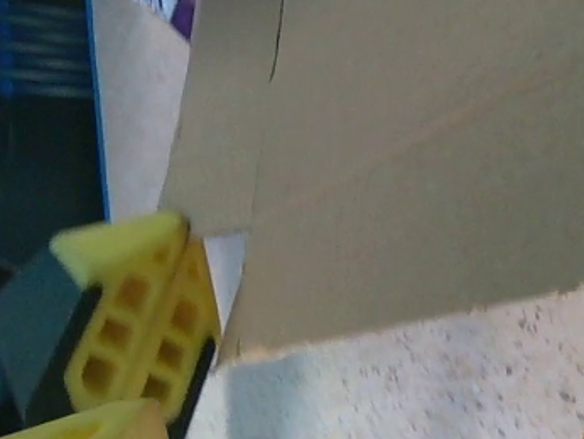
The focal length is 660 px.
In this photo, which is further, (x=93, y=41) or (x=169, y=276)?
(x=93, y=41)

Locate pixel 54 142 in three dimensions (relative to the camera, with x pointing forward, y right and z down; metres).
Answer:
(0.791, -0.271, -0.089)

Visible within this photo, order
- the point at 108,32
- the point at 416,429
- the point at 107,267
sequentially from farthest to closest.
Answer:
the point at 108,32 > the point at 416,429 > the point at 107,267

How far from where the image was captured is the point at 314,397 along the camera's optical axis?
0.333 m

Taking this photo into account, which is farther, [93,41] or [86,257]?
[93,41]

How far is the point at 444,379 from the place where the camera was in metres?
0.244

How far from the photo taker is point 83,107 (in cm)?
81.9

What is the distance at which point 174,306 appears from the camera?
207 mm

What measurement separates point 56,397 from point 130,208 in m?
0.490

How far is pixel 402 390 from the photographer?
0.268 m

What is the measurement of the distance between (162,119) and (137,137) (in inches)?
3.21

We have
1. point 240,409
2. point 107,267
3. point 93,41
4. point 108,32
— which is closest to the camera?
point 107,267

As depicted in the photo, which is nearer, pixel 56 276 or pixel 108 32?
pixel 56 276

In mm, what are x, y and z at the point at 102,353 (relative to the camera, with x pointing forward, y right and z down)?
(189, -51, 37)

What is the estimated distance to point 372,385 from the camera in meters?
0.287

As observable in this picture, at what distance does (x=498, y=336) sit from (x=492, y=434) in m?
0.035

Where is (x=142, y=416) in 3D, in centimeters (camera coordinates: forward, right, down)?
(9.5, -2.0, 2.7)

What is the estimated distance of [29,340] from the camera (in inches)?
7.45

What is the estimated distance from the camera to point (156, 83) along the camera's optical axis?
1.871ft

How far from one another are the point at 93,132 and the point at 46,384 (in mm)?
677

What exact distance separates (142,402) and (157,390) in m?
0.112

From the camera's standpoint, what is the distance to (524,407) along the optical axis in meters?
0.209

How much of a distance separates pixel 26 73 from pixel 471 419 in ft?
2.368
